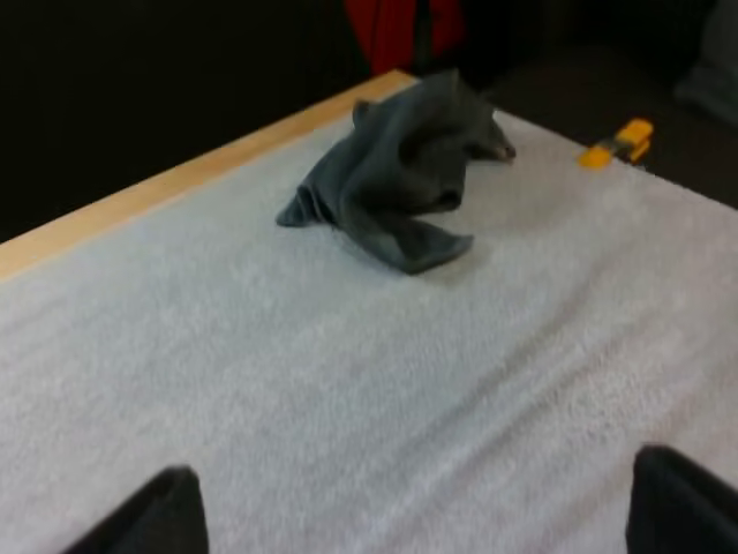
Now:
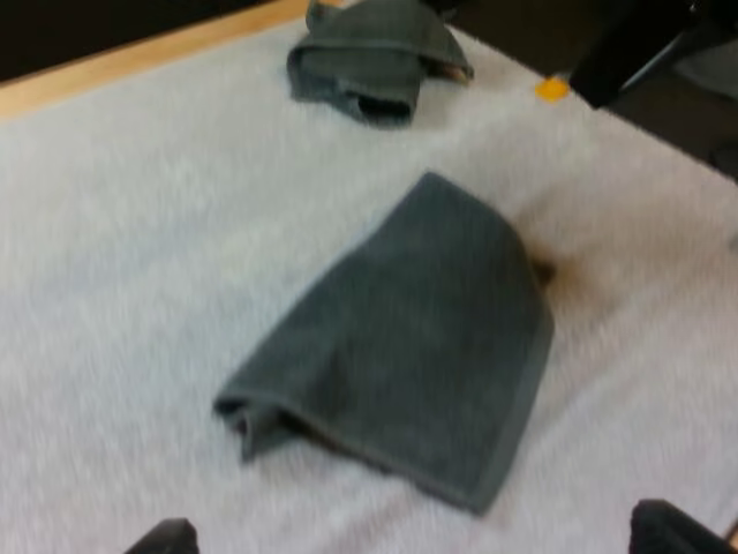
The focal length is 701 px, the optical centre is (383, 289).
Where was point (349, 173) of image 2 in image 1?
hidden
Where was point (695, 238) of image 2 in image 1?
out of view
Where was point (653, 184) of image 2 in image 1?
[707, 243]
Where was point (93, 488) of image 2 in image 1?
out of view
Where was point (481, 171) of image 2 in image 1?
[532, 246]
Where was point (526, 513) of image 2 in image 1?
out of view
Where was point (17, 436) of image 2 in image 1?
out of view
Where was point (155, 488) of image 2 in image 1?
out of view
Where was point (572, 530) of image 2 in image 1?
out of view
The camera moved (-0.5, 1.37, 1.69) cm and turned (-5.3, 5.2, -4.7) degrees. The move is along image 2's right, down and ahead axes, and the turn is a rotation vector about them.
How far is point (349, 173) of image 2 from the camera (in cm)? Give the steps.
Match in image 1: hidden, so can't triangulate
Depth by eye ≈ 57.4 cm
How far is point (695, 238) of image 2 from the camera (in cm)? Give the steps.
Match in image 1: out of view, so can't triangulate
Depth by eye ≈ 55.7 cm
